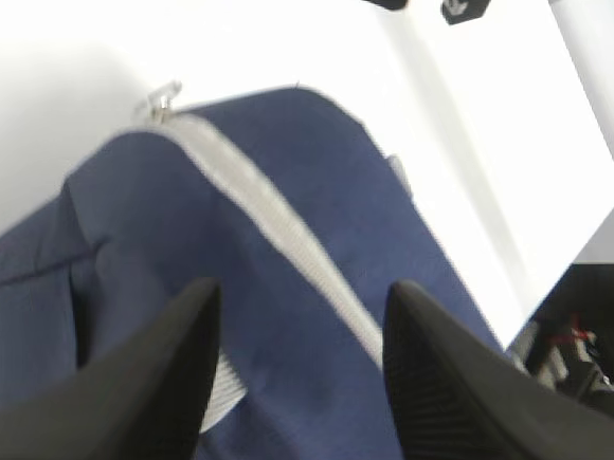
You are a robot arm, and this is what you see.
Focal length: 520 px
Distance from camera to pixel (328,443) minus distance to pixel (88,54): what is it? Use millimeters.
-186 mm.
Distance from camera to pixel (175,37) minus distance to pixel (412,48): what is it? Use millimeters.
-135 mm.
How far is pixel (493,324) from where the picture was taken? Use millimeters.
544 mm.
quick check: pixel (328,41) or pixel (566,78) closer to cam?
Pixel (328,41).
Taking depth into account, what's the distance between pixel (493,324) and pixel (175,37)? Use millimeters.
409 mm.
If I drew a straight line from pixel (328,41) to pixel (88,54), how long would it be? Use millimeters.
208 mm.
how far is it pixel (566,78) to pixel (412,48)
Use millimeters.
264 mm.
